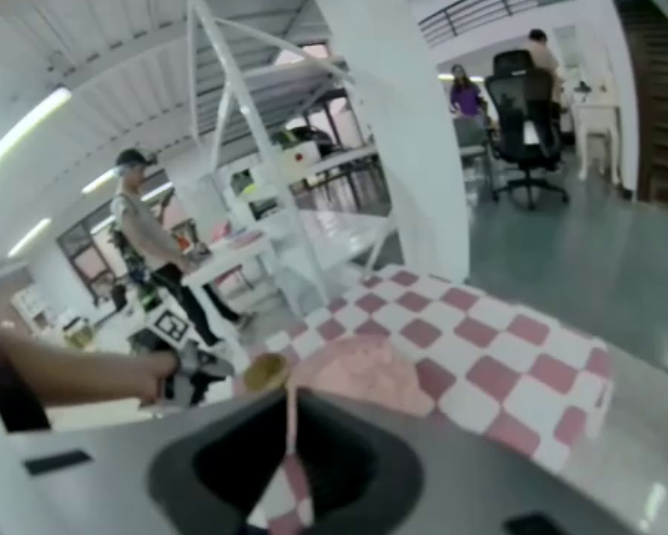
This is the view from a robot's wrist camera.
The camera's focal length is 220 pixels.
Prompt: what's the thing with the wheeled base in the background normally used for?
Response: It's normally used for sitting on, usually at a desk.

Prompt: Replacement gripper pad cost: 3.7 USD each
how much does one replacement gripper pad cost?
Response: One replacement gripper pad costs 3.7 USD.

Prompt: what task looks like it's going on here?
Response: Handling items on a table with a hand-held gripper

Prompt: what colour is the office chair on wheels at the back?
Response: Black

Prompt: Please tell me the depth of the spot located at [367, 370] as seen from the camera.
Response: Approximately 42.2 centimeters

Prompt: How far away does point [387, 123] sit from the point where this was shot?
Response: Approximately 77.4 centimeters

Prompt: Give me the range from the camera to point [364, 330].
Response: Approximately 53.4 centimeters

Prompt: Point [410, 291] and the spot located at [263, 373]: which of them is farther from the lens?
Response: Point [410, 291]

